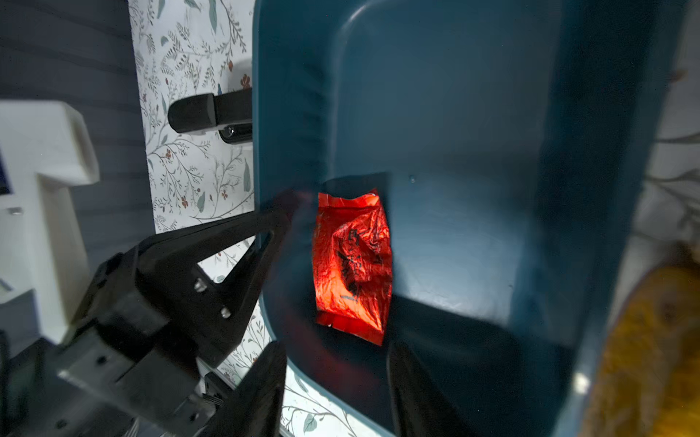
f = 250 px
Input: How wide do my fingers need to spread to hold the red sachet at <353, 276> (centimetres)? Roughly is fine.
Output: Edge to edge, the red sachet at <353, 276> spans 6 cm.
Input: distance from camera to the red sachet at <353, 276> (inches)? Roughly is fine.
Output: The distance from the camera to the red sachet at <353, 276> is 7 in.
